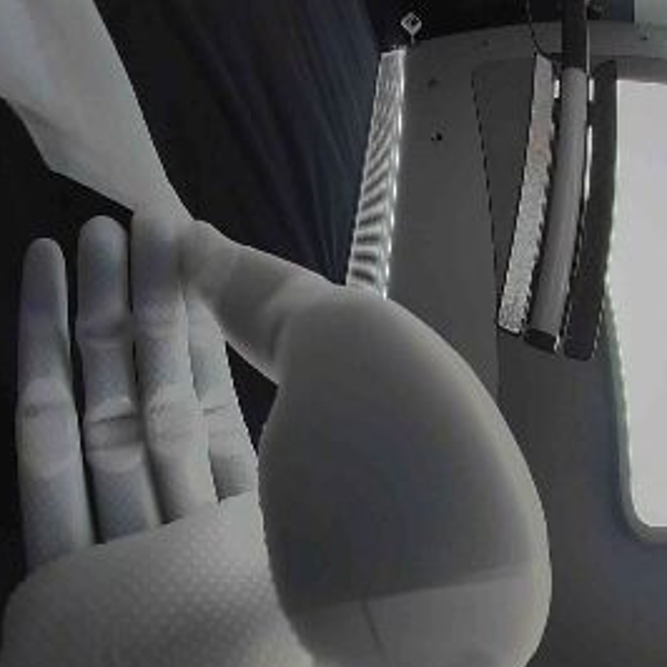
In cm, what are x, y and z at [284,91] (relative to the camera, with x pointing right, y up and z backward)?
(-17.0, 76.0, -118.5)

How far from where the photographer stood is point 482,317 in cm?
160.0

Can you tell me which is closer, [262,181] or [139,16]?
[139,16]

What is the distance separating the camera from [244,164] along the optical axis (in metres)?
0.977

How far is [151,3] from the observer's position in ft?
1.902

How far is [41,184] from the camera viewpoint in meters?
0.403

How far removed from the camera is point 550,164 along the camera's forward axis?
1.360ft

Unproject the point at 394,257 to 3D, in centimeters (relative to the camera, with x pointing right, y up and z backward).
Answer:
(36.0, 35.3, -193.4)

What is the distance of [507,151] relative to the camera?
6.149 feet

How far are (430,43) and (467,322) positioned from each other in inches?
86.58

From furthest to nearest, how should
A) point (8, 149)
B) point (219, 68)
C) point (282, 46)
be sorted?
1. point (282, 46)
2. point (219, 68)
3. point (8, 149)

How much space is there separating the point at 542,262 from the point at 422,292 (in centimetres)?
139.2

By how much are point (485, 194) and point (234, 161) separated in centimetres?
151.3

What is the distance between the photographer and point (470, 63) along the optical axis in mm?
2265

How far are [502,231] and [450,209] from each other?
328mm

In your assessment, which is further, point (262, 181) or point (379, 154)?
point (379, 154)

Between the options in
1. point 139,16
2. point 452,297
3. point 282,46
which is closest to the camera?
point 139,16

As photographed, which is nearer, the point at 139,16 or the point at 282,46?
the point at 139,16

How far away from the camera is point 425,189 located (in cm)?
201.9

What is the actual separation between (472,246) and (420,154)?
0.716 metres

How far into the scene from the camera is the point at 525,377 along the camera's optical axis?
4.404 feet

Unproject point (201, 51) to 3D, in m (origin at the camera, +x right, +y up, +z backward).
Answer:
(-0.340, 0.629, -0.757)

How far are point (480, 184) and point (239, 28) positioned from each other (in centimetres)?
152.2
